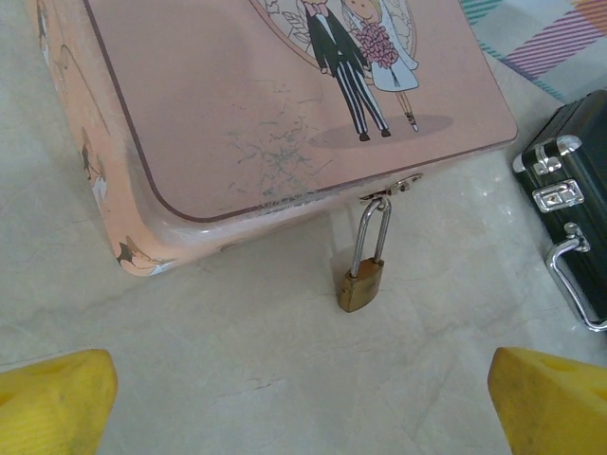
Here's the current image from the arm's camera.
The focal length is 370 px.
**Question:** On screen, is the small brass padlock @ (x=361, y=280) positioned down or up compared with the black case @ (x=561, y=170)? Format: JSON
**Answer:** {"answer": "down"}

**Question:** Moving the black case @ (x=561, y=170) toward the small brass padlock @ (x=361, y=280): is that a move to the left or to the right in this view? Format: JSON
**Answer:** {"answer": "left"}

**Question:** Using the black case @ (x=561, y=170) as the baseline, is the small brass padlock @ (x=361, y=280) closer to the camera or farther from it? Format: JSON
**Answer:** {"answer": "closer"}

